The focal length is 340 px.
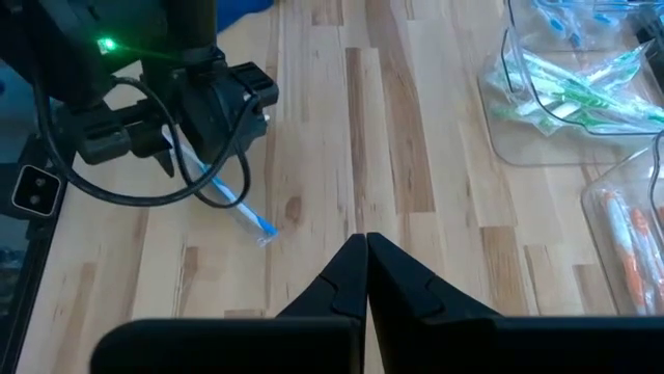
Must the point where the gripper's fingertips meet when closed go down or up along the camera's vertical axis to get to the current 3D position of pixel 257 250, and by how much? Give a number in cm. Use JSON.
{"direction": "down", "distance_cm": 4.7}

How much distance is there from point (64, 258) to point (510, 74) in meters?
0.528

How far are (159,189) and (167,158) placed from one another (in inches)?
2.40

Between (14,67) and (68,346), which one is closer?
(14,67)

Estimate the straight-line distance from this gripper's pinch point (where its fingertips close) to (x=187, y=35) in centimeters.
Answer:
21.9

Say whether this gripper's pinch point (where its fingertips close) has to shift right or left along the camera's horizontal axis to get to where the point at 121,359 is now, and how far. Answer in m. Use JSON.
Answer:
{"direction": "left", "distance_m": 0.033}

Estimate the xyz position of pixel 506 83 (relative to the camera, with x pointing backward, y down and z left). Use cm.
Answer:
(-40.5, -12.5, -20.4)

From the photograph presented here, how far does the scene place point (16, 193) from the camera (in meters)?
0.309

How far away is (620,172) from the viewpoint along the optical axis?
1.258 feet

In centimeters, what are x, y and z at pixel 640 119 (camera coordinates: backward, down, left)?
(-36.4, -7.3, -33.1)

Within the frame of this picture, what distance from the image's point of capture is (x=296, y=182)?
37.3 cm

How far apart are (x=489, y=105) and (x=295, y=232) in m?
0.282

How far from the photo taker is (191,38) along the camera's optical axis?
9.63 inches

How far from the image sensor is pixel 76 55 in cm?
17.7

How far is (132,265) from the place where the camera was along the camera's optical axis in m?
0.336

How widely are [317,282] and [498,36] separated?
50.2 centimetres

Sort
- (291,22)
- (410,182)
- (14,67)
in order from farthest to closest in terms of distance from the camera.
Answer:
(291,22) > (410,182) > (14,67)

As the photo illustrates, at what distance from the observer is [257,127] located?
293 millimetres

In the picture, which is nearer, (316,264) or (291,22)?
(316,264)

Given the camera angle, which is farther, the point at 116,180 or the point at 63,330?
the point at 116,180

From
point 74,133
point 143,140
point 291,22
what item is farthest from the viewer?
point 291,22

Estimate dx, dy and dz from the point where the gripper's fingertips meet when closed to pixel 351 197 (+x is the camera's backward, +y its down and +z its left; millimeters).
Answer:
(-259, -7, -4)

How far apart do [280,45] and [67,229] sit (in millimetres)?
325

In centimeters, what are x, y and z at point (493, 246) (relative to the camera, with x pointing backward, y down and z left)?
(-35.2, 6.3, -16.3)

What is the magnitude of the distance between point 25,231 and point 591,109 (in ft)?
2.043

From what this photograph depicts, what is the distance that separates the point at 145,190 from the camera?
365 mm

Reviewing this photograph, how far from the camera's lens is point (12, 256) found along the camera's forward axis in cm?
33.3
